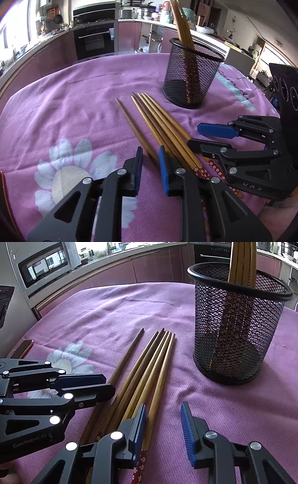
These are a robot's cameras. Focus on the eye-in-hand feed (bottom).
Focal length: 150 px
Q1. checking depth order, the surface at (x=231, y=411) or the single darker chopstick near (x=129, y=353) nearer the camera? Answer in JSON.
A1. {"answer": "surface at (x=231, y=411)"}

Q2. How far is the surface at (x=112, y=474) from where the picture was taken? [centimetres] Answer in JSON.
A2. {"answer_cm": 5.1}

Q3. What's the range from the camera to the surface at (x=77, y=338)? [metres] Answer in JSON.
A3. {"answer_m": 0.242}

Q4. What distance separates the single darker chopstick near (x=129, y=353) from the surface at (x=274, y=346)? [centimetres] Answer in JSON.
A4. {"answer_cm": 19.2}

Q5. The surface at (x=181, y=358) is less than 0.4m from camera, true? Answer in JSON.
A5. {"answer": true}

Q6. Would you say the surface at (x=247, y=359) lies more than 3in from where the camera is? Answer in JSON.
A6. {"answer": true}

